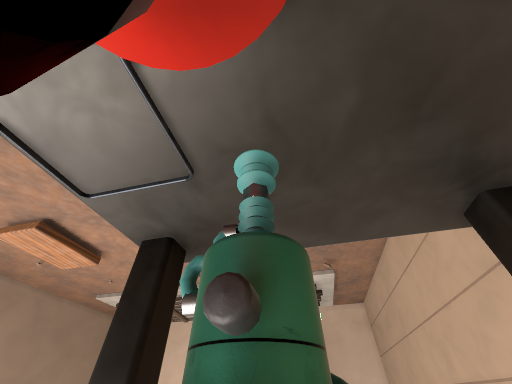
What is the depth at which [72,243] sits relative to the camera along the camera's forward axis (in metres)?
1.774

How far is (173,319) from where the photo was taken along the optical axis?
10.518 feet

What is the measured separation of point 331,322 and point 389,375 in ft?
2.609

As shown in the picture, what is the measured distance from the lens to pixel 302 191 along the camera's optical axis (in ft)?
0.794

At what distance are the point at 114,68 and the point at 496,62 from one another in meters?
0.257

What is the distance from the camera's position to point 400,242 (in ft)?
5.445

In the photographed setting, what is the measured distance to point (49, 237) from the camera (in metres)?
1.627

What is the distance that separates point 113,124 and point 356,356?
12.041 ft

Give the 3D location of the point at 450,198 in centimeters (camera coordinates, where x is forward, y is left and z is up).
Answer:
(25.4, -22.0, -0.7)

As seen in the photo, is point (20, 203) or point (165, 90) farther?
point (20, 203)

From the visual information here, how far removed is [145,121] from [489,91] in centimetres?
26.1

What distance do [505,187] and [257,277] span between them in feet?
1.063

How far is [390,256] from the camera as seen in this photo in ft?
6.222

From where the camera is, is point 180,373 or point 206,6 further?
point 180,373

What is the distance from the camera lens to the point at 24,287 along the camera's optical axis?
2.496m

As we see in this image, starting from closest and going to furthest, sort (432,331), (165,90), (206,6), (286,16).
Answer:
(206,6)
(286,16)
(165,90)
(432,331)

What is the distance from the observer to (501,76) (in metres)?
0.157

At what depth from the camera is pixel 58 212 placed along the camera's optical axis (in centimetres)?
158.5

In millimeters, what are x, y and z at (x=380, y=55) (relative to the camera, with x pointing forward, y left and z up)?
(147, -81, 89)

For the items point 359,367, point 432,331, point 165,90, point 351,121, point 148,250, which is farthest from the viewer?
point 359,367

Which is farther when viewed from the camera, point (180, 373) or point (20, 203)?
point (180, 373)

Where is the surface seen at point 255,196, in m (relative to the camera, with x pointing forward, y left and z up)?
(0.099, 0.000, -0.002)

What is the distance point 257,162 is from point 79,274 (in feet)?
9.988
